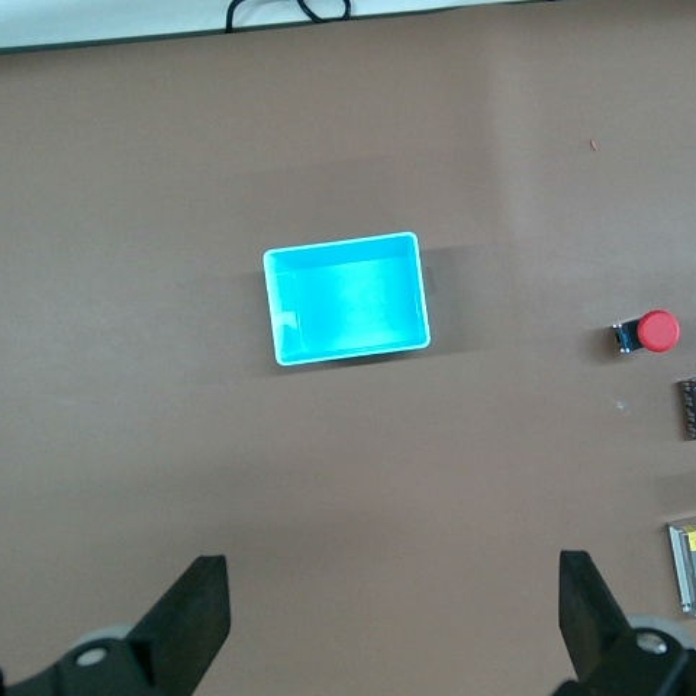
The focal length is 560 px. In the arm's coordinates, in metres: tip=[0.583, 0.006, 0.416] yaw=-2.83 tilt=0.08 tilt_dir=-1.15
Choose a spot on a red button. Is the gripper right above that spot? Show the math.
Red button: pixel (657, 329)
Where the gripper would land: (427, 410)
Gap right in the picture ≈ 0.215 m
Gap up in the picture ≈ 0.077 m
Picture right, in the arm's axes = (cos(yaw), sin(yaw)) = (cos(-2.83), sin(-2.83)) = (-0.952, -0.307)
Picture up, in the arm's axes = (-sin(yaw), cos(yaw)) = (0.307, -0.952)
Move = gap right * picture right + gap up * picture up = 0.215 * (-0.952, -0.307) + 0.077 * (0.307, -0.952) = (-0.181, -0.139) m
New position = tip + move = (0.583, 0.006) + (-0.181, -0.139) = (0.402, -0.133) m
Distance to move = sqrt((-0.181)^2 + (-0.139)^2) = 0.228 m
Lined up (within 0.02 m)? 0.228 >= 0.02, so no
